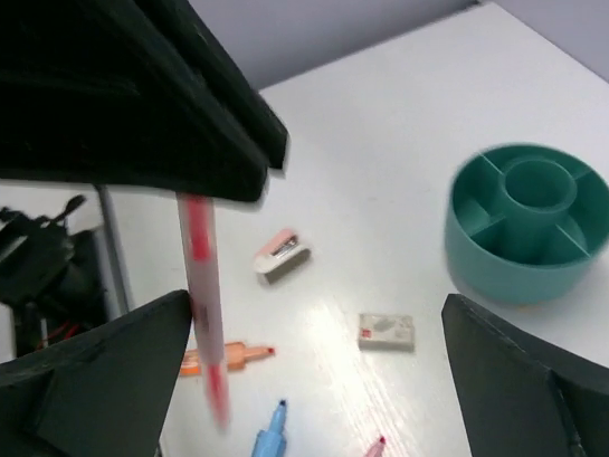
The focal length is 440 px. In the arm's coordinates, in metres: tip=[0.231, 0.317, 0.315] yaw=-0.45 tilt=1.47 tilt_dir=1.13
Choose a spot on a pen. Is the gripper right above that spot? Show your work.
Pen: pixel (269, 448)
Going straight down, the gripper lands at: (363, 454)
Offset right in the image ≈ -0.085 m
Offset up in the image ≈ 0.004 m
Image right, in the arm's axes = (cos(yaw), sin(yaw)) = (cos(-0.45), sin(-0.45)) = (0.900, -0.435)
Image up, in the arm's axes = (-sin(yaw), cos(yaw)) = (0.435, 0.900)
Move = offset right × image right + offset up × image up = -0.085 × (0.900, -0.435) + 0.004 × (0.435, 0.900) = (-0.075, 0.041) m
Goal = tip + move = (0.231, 0.317) + (-0.075, 0.041) = (0.156, 0.358) m
Distance to move = √((-0.075)² + 0.041²) = 0.085 m
Lined up (within 0.02 m)? 0.085 ≥ 0.02, so no
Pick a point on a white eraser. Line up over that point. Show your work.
White eraser: pixel (381, 331)
Going straight down, the gripper lands at: (363, 454)
Offset right in the image ≈ 0.021 m
Offset up in the image ≈ 0.110 m
Image right, in the arm's axes = (cos(yaw), sin(yaw)) = (cos(-0.45), sin(-0.45)) = (0.900, -0.435)
Image up, in the arm's axes = (-sin(yaw), cos(yaw)) = (0.435, 0.900)
Move = offset right × image right + offset up × image up = 0.021 × (0.900, -0.435) + 0.110 × (0.435, 0.900) = (0.067, 0.090) m
Goal = tip + move = (0.231, 0.317) + (0.067, 0.090) = (0.298, 0.407) m
Distance to move = √(0.067² + 0.090²) = 0.112 m
Lined up before the move (within 0.02 m)? 0.112 ≥ 0.02, so no
